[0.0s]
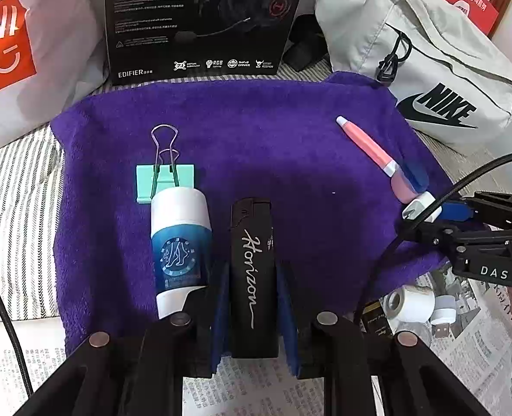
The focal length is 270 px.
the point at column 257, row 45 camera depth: 27.2 centimetres.
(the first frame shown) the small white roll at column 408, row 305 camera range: 15.3 centimetres.
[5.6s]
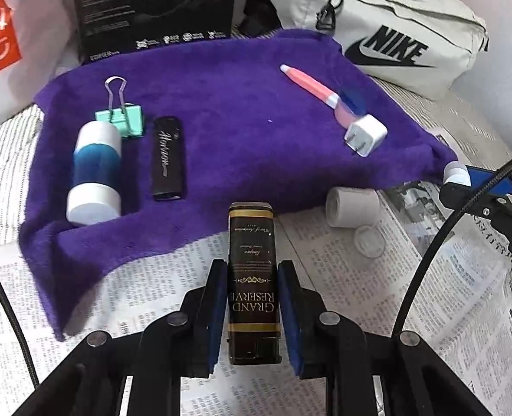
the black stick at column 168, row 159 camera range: 18.4 centimetres.
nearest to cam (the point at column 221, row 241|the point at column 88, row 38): The point at column 221, row 241.
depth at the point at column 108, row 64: 21.8 centimetres.
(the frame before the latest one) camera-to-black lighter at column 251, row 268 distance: 11.8 centimetres.
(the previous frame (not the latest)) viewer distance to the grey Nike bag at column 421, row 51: 23.6 centimetres.
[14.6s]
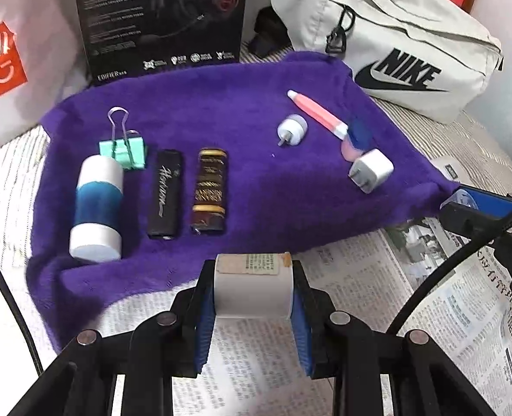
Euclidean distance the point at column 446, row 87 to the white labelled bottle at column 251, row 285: 38.1 centimetres.
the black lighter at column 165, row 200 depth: 18.8 centimetres.
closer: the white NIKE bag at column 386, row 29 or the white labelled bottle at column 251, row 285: The white labelled bottle.
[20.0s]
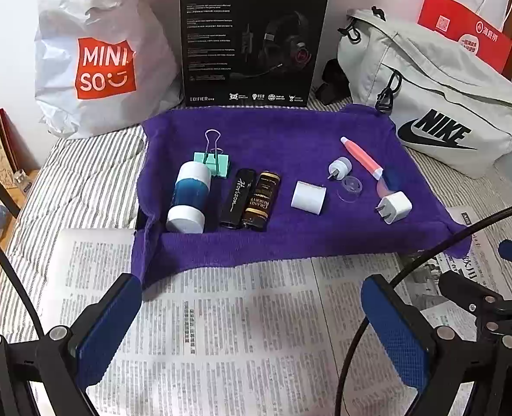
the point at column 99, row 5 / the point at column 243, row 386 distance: 38.1 centimetres.
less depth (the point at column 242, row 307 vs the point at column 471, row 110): The point at column 242, row 307.
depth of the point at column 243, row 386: 17.5 centimetres.
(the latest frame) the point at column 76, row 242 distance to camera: 23.8 centimetres.
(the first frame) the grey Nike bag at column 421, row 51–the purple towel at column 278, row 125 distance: 21.1 centimetres.
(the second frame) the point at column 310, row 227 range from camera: 18.8 centimetres.
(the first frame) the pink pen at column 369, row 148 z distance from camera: 25.4 centimetres.
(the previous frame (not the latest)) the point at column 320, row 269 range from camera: 18.8 centimetres.
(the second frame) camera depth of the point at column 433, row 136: 20.8 centimetres.
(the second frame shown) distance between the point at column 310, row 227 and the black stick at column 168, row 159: 11.4 centimetres.
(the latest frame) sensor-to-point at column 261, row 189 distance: 28.8 centimetres.
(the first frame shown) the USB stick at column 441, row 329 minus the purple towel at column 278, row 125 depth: -8.4 centimetres.
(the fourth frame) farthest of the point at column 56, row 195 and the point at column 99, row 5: The point at column 56, row 195.
